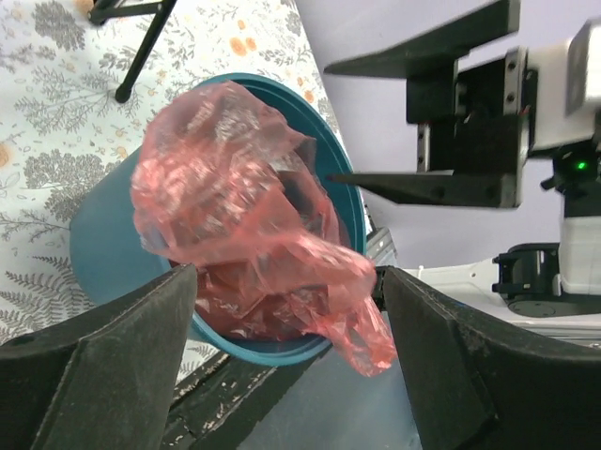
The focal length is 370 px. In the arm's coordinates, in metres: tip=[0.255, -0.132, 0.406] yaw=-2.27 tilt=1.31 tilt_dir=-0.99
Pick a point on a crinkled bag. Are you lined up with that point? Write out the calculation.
Crinkled bag: at (230, 201)
Going straight down, the gripper lands at: (39, 315)
Gap right in the picture ≈ 0.018 m
Gap up in the picture ≈ 0.054 m
Picture right, in the arm's axes = (cos(yaw), sin(yaw)) = (cos(-2.27), sin(-2.27)) = (-0.644, -0.765)
Picture up, in the arm's axes = (-sin(yaw), cos(yaw)) = (0.765, -0.644)
Move = gap right * picture right + gap up * picture up = 0.018 * (-0.644, -0.765) + 0.054 * (0.765, -0.644) = (0.030, -0.049) m
New position = tip + move = (0.255, -0.132) + (0.030, -0.049) = (0.285, -0.181) m
Distance to move = sqrt(0.030^2 + (-0.049)^2) = 0.057 m
Lined up (within 0.02 m)? 0.057 >= 0.02, so no
